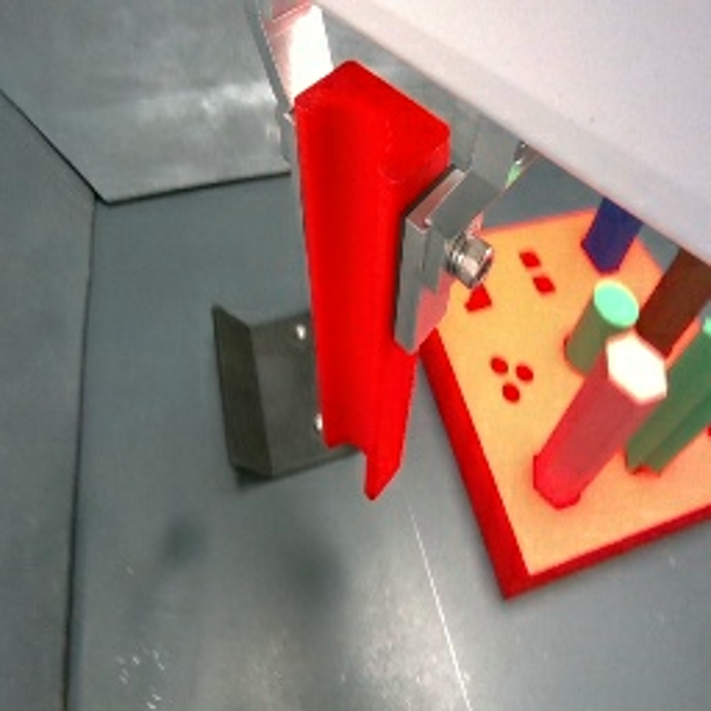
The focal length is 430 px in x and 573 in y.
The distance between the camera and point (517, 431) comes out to 319 mm.
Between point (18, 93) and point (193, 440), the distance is 339 mm.
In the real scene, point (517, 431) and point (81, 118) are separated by 496 mm, point to point.
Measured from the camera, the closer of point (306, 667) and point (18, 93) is point (306, 667).
